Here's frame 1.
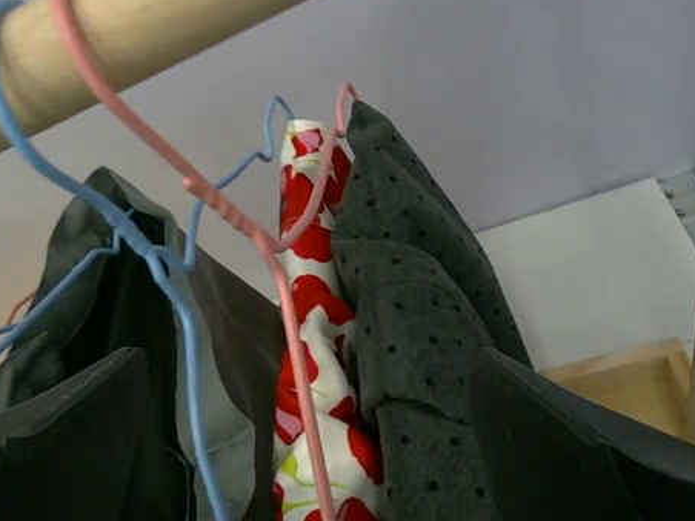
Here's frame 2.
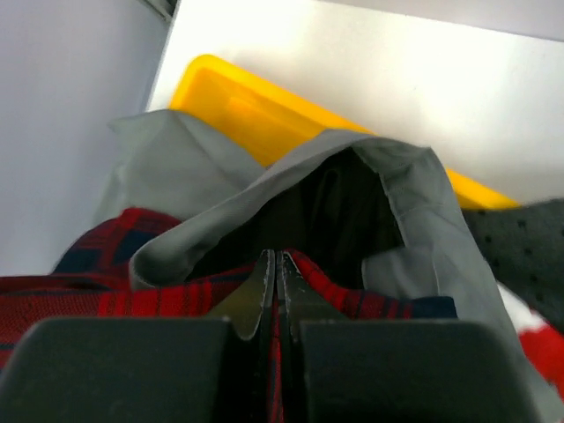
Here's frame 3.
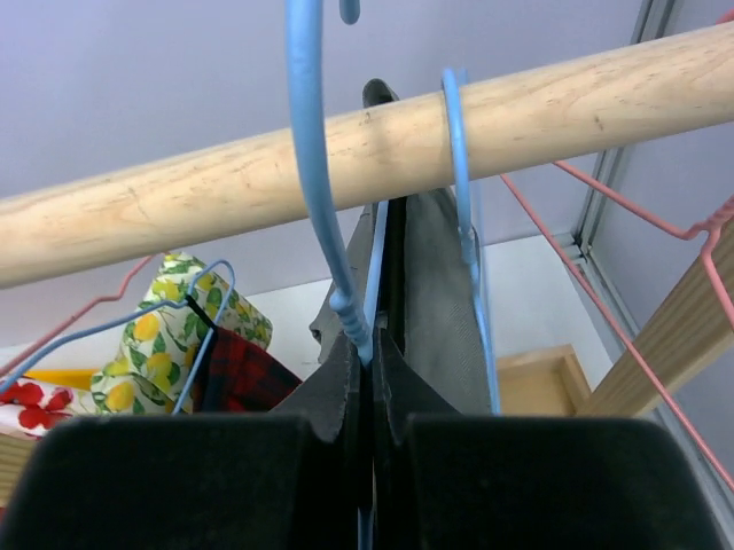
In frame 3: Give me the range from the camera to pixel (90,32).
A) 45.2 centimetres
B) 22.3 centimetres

A) 45.2 centimetres

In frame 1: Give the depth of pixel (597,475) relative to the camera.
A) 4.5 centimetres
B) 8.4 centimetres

B) 8.4 centimetres

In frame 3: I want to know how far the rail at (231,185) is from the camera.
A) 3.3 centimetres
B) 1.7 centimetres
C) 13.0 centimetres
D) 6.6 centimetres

C) 13.0 centimetres

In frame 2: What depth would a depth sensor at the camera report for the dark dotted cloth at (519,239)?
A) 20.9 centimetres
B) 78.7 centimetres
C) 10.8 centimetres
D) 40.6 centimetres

A) 20.9 centimetres

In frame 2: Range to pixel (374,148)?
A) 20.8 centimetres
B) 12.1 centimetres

A) 20.8 centimetres

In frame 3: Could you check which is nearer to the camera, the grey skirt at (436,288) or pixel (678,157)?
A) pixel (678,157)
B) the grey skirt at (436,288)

B) the grey skirt at (436,288)

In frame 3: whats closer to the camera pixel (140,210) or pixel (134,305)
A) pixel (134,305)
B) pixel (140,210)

B) pixel (140,210)

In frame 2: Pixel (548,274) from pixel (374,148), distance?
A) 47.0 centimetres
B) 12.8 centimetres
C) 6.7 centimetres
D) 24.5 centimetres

B) 12.8 centimetres

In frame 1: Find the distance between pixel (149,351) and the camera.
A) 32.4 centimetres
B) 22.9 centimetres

A) 32.4 centimetres

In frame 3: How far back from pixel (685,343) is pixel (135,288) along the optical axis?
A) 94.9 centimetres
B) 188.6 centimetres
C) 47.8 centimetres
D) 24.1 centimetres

C) 47.8 centimetres

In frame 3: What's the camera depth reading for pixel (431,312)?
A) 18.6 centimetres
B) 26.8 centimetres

A) 18.6 centimetres

